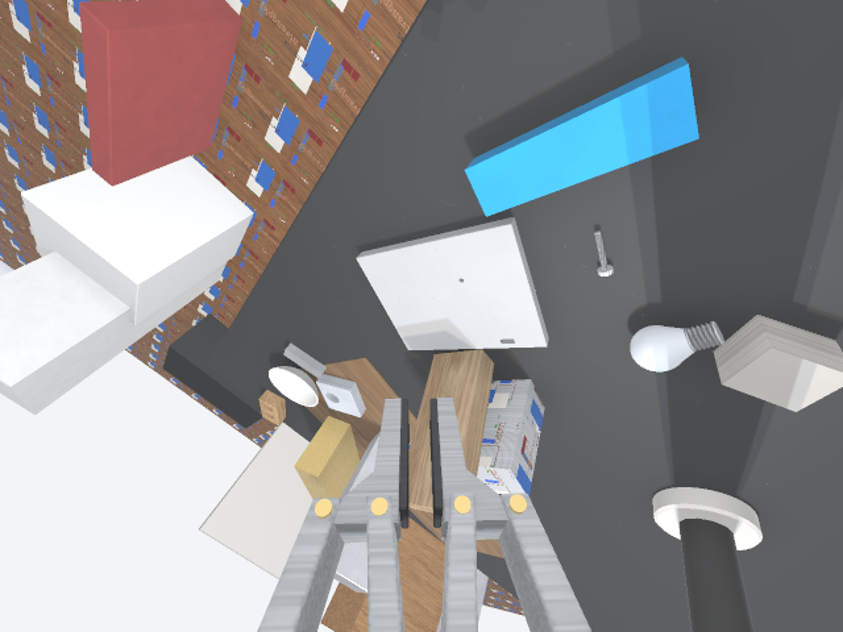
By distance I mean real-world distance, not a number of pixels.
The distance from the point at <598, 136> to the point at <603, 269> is 9.4 centimeters.
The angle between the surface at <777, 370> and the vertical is 90 degrees.
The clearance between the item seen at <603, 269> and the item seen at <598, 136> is 4.2 centimeters.
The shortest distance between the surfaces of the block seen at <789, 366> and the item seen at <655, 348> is 1.2 centimeters.
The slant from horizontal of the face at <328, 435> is 90 degrees.
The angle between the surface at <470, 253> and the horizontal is 0 degrees.
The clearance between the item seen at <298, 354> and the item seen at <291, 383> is 1.4 centimeters.
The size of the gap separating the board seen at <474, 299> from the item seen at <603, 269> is 4.8 centimeters.
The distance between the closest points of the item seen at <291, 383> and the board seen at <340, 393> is 0.7 centimeters.
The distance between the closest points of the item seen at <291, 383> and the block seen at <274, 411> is 7.3 centimeters.
